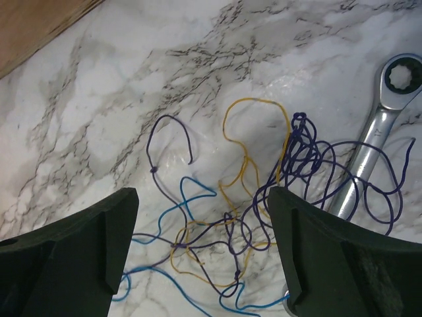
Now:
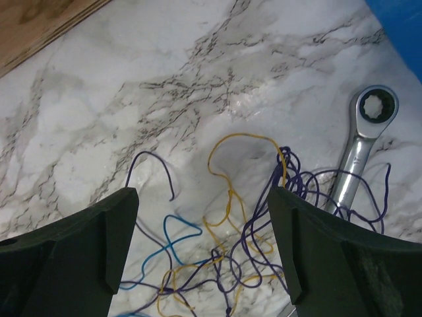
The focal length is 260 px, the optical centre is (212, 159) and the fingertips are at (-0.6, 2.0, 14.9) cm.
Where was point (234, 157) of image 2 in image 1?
[251, 125]
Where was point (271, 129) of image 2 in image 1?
[290, 98]
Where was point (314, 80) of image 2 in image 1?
[339, 48]
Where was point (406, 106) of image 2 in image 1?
out of view
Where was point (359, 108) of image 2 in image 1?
[384, 78]
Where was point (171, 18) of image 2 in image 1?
out of view
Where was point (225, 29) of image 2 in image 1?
out of view
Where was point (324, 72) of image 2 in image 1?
[350, 41]
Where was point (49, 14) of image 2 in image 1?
out of view
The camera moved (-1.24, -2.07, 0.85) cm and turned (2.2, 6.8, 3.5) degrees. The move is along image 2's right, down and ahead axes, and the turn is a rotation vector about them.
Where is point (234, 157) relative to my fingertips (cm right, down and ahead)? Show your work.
Match in image 1: (251, 125)
Lens distortion: small
With the camera's turn undone = (251, 125) rotated by (-2.2, -6.8, -3.5) degrees = (218, 134)
Parallax in y = 134 - 157 = -23 px
Pixels from centre = 134 - 159 = -25 px
Depth = (focal length × move down - pixels from centre × move ahead) / parallax = (260 × (-2.07) - (-25) × 0.85) / (-23) = (-538.2 - (-21.25)) / (-23) = -516.95 / (-23) = 22.5 cm
Right of the camera = (x - centre x) × depth / focal length = (234 - 212) × 22.5 / 260 = 1.9 cm
Down from the camera = (y - centre y) × depth / focal length = (157 - 159) × 22.5 / 260 = -0.2 cm
Offset = (right, down, depth) - fingertips = (1.9, -0.2, 22.5) - (-0.6, 2.0, 14.9) = (2.5, -2.2, 7.6) cm
Between the fingers? no
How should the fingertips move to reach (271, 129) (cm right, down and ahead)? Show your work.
Match in image 1: (290, 98)
Lens distortion: small
With the camera's turn undone = (290, 98) rotated by (-2.2, -6.8, -3.5) degrees = (253, 106)
Parallax in y = 106 - 129 = -23 px
Pixels from centre = 106 - 159 = -53 px
Depth = (focal length × move down - pixels from centre × move ahead) / parallax = (260 × (-2.07) - (-53) × 0.85) / (-23) = (-538.2 - (-45.05)) / (-23) = -493.15 / (-23) = 21.4 cm
Right of the camera = (x - centre x) × depth / focal length = (271 - 212) × 21.4 / 260 = 4.9 cm
Down from the camera = (y - centre y) × depth / focal length = (129 - 159) × 21.4 / 260 = -2.5 cm
Offset = (right, down, depth) - fingertips = (4.9, -2.5, 21.4) - (-0.6, 2.0, 14.9) = (5.5, -4.5, 6.5) cm
Between the fingers? no
